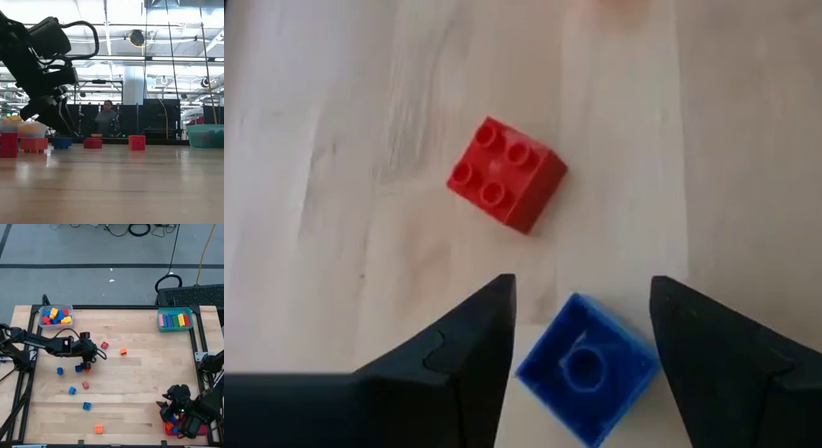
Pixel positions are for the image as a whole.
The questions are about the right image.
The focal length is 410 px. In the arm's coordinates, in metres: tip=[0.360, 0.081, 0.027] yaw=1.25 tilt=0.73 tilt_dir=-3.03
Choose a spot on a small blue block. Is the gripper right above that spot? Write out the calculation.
Small blue block: at (583, 366)
Spot straight below the gripper: (603, 306)
Error right in the image ≈ -0.008 m
Error up in the image ≈ -0.018 m
Image right, in the arm's axes = (cos(yaw), sin(yaw)) = (cos(1.25), sin(1.25)) = (0.315, 0.949)
Image up, in the arm's axes = (-sin(yaw), cos(yaw)) = (-0.949, 0.315)
Move = error right × image right + error up × image up = -0.008 × (0.315, 0.949) + (-0.018) × (-0.949, 0.315) = (0.015, -0.013) m
Target = tip + move = (0.360, 0.081) + (0.015, -0.013) = (0.375, 0.068) m
Length of the move = √(0.015² + (-0.013)²) = 0.01985 m
Lined up (within 0.02 m)? 0.01985 < 0.02, so yes
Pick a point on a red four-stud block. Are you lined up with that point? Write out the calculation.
Red four-stud block: at (506, 174)
Spot straight below the gripper: (603, 306)
Error right in the image ≈ -0.031 m
Error up in the image ≈ 0.047 m
Image right, in the arm's axes = (cos(yaw), sin(yaw)) = (cos(1.25), sin(1.25)) = (0.315, 0.949)
Image up, in the arm's axes = (-sin(yaw), cos(yaw)) = (-0.949, 0.315)
Move = error right × image right + error up × image up = -0.031 × (0.315, 0.949) + 0.047 × (-0.949, 0.315) = (-0.054, -0.015) m
Target = tip + move = (0.360, 0.081) + (-0.054, -0.015) = (0.306, 0.066) m
Length of the move = √((-0.054)² + (-0.015)²) = 0.056 m
Lined up (within 0.02 m)? 0.056 ≥ 0.02, so no
